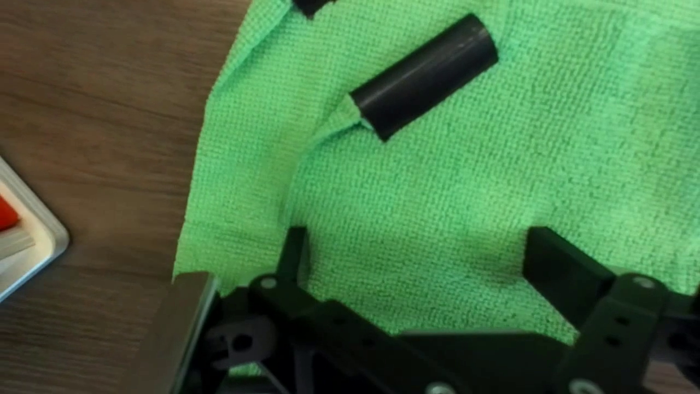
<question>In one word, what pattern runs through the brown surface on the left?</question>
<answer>Woodgrain</answer>
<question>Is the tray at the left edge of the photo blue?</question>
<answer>No, it's white.</answer>
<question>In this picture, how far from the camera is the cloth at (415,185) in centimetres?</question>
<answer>About 15.2 cm.</answer>
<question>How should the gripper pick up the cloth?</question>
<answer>Pinch a raised fold of the fabric between the jaws and lift it gently.</answer>
